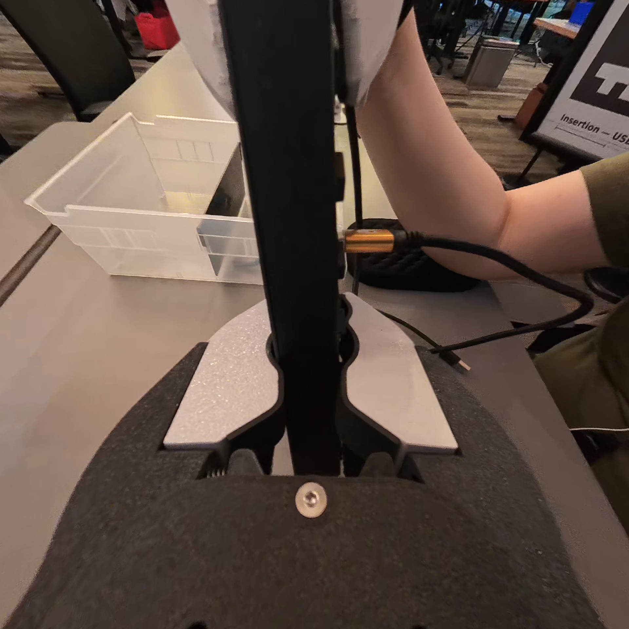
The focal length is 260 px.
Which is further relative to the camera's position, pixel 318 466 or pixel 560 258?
pixel 560 258

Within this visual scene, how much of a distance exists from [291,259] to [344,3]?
0.060m

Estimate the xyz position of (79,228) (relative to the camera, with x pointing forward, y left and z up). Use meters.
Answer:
(0.254, 0.227, 0.083)

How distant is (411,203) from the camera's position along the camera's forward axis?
0.260 meters

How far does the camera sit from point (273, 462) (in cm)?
21.8

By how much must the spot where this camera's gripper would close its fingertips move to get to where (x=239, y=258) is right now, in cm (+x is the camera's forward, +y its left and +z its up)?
(14.3, 8.1, 5.2)

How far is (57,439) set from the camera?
8.56 inches

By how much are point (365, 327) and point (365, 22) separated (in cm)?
8.5

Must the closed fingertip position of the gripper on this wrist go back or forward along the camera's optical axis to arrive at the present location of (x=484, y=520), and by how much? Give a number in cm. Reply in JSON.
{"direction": "back", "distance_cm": 9.4}

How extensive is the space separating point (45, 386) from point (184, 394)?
271mm

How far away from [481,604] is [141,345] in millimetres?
307

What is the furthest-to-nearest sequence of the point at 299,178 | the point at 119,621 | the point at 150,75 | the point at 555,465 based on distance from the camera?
the point at 150,75 > the point at 555,465 > the point at 299,178 > the point at 119,621

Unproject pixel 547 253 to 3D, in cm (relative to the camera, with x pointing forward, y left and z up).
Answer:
(27.9, -24.6, 6.5)

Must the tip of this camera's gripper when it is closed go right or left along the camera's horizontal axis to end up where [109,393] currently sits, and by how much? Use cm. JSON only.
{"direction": "left", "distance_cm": 18.6}

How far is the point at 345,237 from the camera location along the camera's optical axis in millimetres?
83

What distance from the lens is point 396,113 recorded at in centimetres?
20.4

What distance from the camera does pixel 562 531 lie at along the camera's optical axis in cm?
20.4

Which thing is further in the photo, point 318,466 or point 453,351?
point 453,351

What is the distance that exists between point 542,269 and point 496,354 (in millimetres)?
109

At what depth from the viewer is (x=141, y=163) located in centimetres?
37.3

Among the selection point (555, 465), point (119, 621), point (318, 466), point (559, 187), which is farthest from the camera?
point (559, 187)

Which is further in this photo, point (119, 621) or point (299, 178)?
point (299, 178)

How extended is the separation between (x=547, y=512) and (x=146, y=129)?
0.506 metres

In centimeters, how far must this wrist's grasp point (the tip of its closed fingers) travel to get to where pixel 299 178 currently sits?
8.7

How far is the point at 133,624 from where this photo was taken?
3.6 cm

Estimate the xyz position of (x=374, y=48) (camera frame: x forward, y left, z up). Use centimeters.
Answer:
(6.6, -1.5, 6.7)

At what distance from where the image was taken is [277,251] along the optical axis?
67mm
